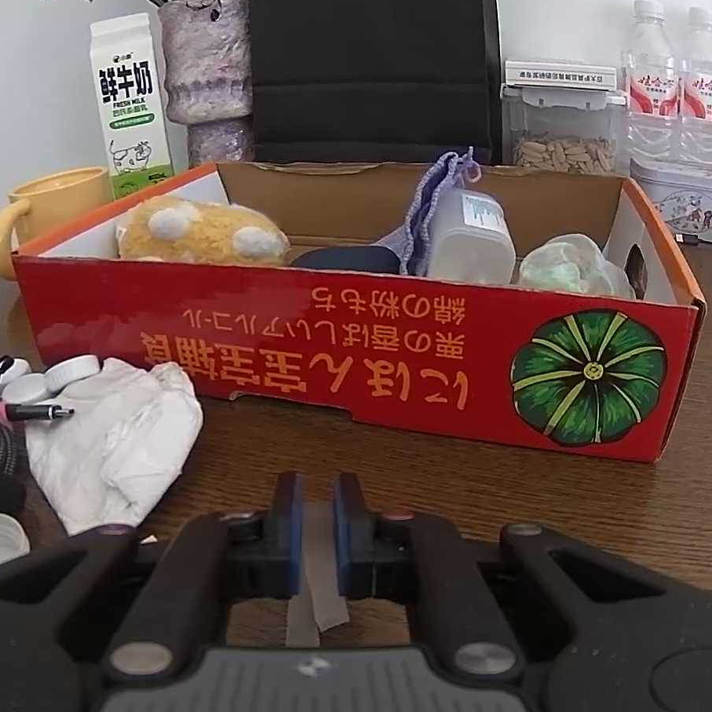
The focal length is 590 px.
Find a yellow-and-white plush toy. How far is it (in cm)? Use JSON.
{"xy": [164, 227], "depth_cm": 31.7}
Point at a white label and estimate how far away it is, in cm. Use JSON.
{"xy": [482, 213], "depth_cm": 29.1}
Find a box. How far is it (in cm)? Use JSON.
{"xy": [509, 365], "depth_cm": 20.7}
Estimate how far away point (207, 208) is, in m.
0.34
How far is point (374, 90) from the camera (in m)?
0.53
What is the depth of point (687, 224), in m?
0.44
